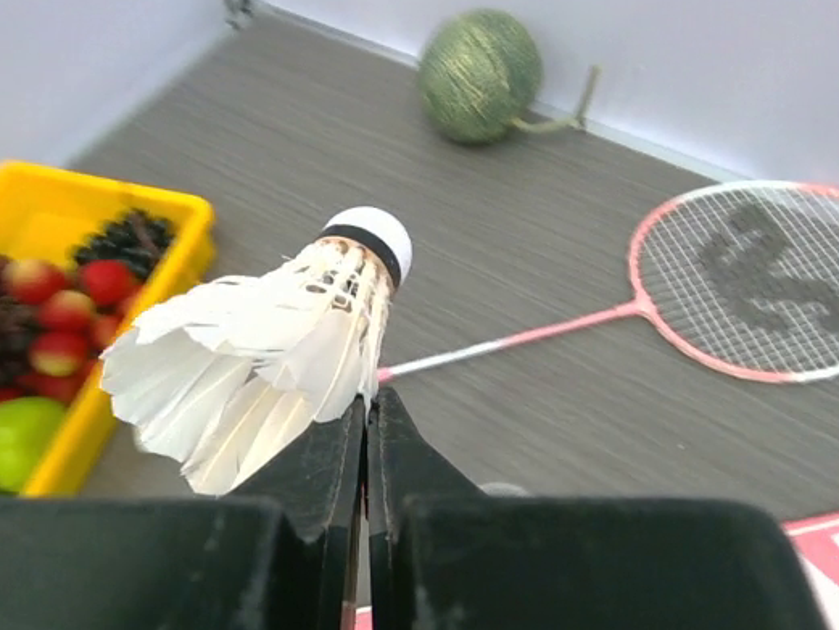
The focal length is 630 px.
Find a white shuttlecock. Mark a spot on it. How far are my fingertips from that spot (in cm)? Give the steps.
Where the fingertips would meet: at (364, 399), depth ≈ 14.9 cm
White shuttlecock: at (224, 371), depth ≈ 13.9 cm
Ahead = object depth - fingertip depth = 13.9 - 14.9 = -1.0 cm
Right of the fingertips ≈ -3.0 cm
Down from the fingertips ≈ -0.7 cm
Distance = √(ahead² + right² + down²) = √((-1.0)² + (-3.0)² + (-0.7)²) = 3.2 cm
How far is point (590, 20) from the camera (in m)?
0.57
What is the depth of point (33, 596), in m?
0.03
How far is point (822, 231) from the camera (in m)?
0.54
